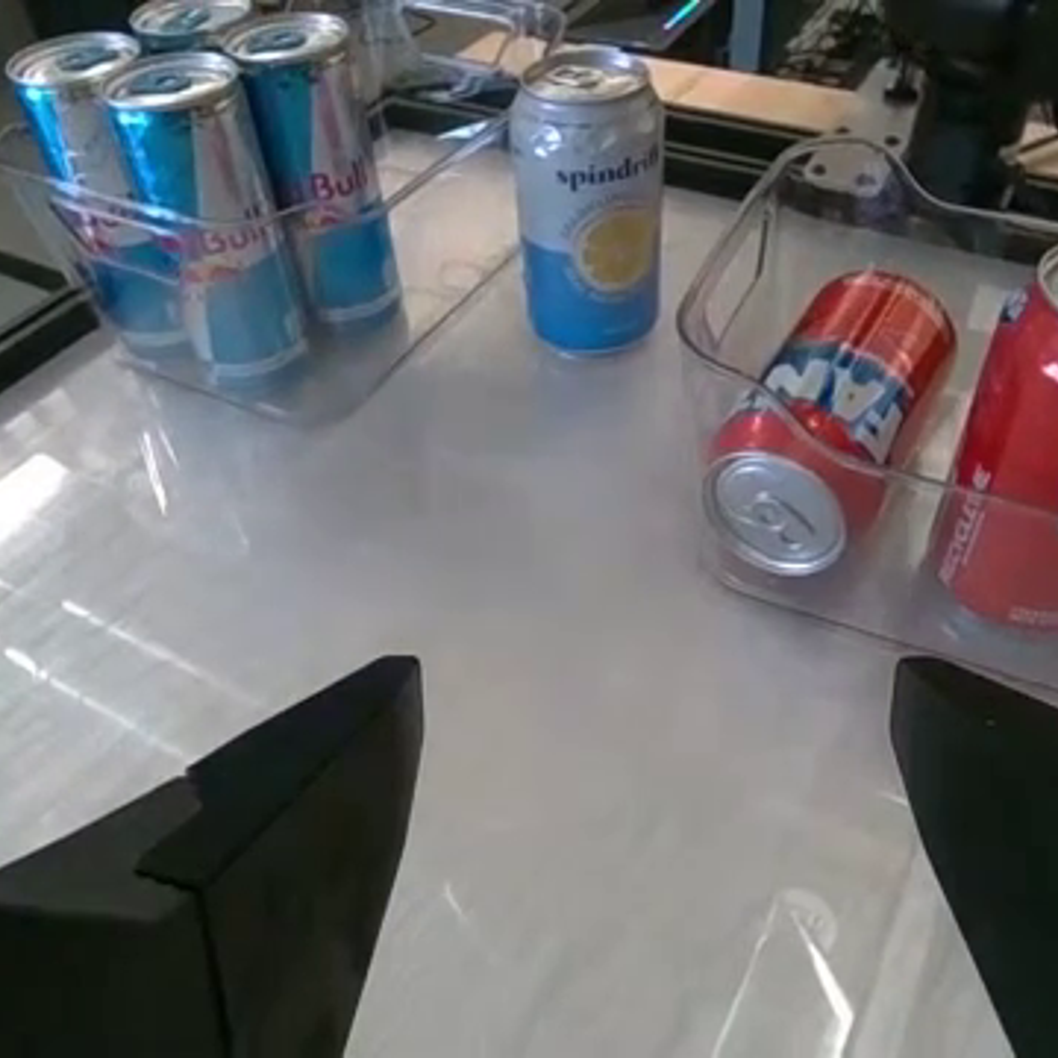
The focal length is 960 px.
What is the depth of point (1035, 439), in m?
0.277
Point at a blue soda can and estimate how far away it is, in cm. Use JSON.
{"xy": [289, 48], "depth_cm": 38.5}
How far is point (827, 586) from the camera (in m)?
0.346
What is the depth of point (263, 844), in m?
0.067
